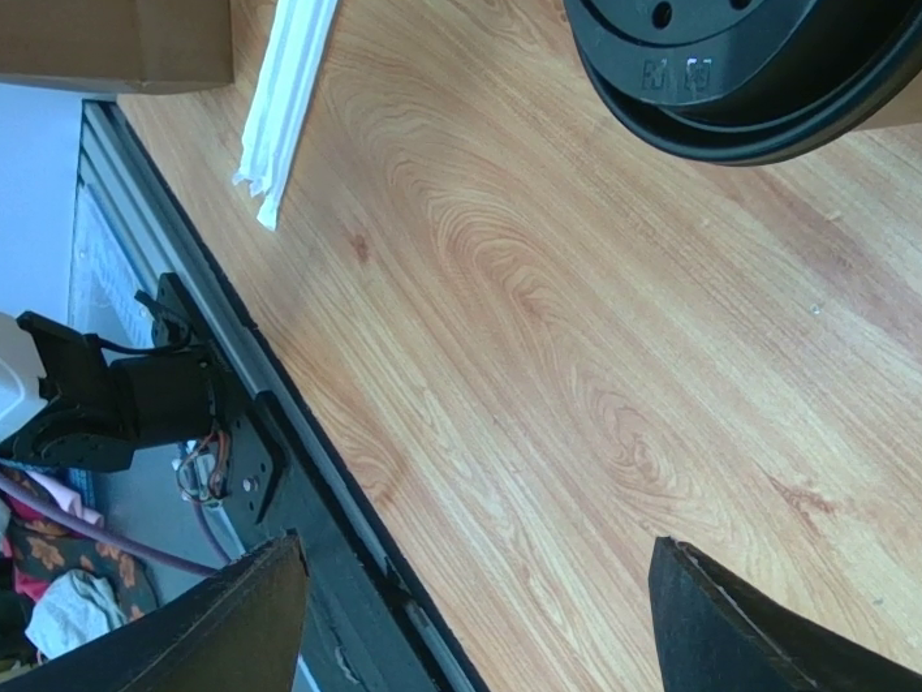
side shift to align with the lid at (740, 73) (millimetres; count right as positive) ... +46
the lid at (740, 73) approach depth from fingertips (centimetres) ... 6.2
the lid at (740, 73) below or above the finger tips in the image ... above
